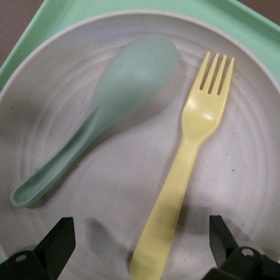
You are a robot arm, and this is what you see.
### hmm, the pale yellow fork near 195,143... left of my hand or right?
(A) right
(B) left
A

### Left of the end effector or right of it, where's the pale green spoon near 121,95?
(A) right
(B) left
B

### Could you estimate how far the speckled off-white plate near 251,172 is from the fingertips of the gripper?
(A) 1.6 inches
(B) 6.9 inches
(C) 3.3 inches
C

